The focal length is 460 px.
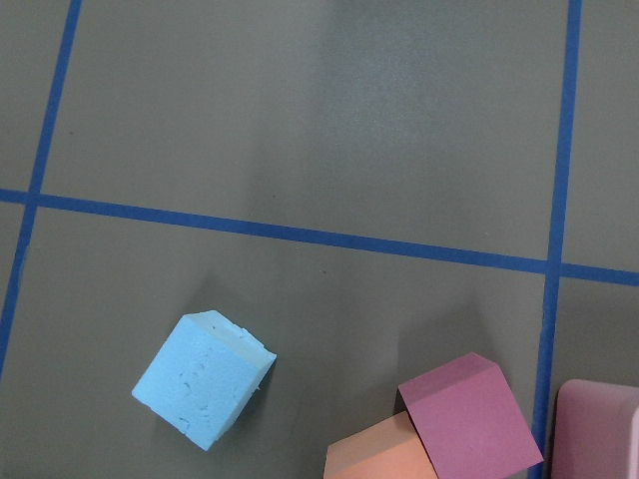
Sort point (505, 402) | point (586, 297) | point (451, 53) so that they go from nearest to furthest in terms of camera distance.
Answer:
point (505, 402), point (586, 297), point (451, 53)

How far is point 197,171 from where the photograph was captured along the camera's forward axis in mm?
359

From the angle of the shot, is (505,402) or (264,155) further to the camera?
(264,155)

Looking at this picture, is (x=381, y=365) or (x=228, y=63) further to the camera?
(x=228, y=63)

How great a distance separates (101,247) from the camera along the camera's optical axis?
35.7 centimetres

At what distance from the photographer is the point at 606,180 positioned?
0.339 metres

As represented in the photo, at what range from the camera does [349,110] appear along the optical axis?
35.7 cm

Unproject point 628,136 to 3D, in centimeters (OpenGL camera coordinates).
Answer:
(23.0, 7.6, -34.2)

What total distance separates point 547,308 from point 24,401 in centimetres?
39.5

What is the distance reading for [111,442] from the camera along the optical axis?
0.340m

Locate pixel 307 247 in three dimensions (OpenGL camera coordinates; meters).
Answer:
(-0.010, -0.008, -0.348)

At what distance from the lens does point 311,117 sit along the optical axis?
1.175 feet

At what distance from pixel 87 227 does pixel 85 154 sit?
0.193 ft

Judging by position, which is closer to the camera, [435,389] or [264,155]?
[435,389]

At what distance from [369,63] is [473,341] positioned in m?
0.225

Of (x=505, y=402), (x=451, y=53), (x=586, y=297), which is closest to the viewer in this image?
(x=505, y=402)

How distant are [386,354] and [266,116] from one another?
0.204 meters

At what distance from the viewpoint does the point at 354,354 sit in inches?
13.25

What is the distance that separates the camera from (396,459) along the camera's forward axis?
10.63 inches

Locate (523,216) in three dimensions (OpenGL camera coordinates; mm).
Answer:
(151, 16, -340)

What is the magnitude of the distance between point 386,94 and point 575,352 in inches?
9.25

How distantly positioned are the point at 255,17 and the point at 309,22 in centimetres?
4.4

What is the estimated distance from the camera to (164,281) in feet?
1.153
